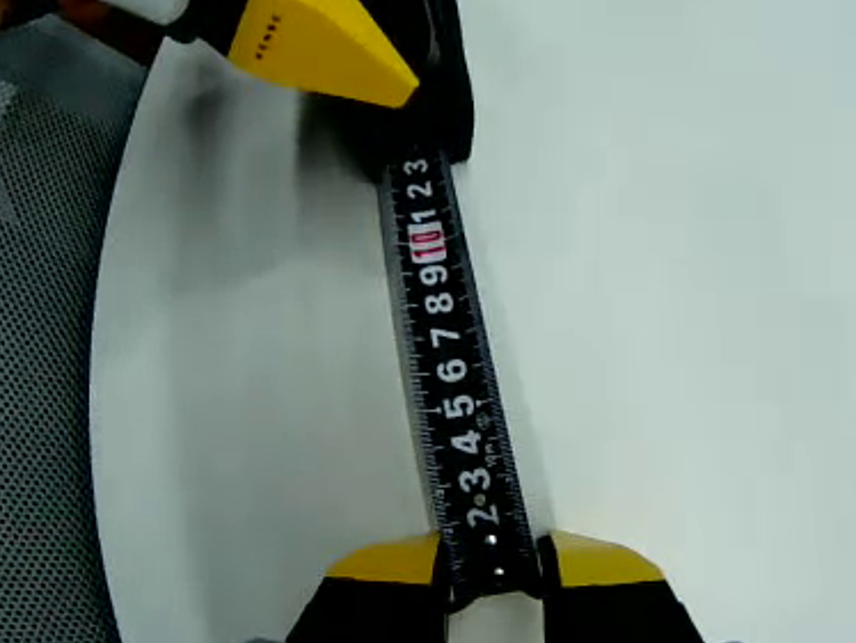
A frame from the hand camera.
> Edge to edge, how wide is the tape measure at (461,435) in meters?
0.023
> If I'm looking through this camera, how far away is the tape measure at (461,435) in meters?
0.122
